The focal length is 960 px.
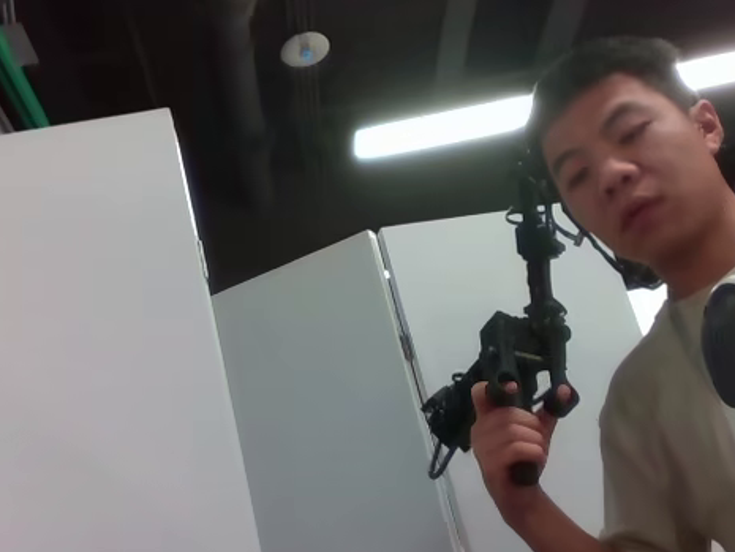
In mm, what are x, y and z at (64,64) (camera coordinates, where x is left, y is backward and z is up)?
(1101, -3563, 769)

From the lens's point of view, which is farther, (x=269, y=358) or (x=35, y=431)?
(x=269, y=358)

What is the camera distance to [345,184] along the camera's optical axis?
4.868m

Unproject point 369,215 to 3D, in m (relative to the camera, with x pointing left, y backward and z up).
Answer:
(-0.008, -4.816, 0.301)

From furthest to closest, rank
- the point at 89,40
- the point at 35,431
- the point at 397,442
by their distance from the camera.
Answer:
the point at 89,40 → the point at 397,442 → the point at 35,431

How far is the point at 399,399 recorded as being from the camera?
139.5 centimetres

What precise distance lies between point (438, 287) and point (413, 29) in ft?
8.399

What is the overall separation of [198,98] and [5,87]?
4.381 feet

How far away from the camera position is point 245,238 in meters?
4.748

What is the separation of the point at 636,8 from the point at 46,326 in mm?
3518

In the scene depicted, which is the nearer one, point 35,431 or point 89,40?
point 35,431

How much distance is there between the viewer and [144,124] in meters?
0.981

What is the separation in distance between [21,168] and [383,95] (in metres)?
3.391

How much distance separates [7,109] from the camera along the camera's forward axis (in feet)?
9.204

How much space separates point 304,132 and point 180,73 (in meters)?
0.790

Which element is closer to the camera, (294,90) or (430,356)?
(430,356)

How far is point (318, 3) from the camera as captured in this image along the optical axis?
3551mm

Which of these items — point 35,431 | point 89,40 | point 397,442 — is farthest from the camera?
point 89,40

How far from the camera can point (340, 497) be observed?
1.394m

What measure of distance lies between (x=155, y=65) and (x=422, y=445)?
268.2 centimetres

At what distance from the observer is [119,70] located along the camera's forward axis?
12.106 feet

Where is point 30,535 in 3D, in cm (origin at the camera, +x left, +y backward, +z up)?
(28.0, -81.0, -21.7)

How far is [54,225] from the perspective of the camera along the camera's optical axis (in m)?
0.927
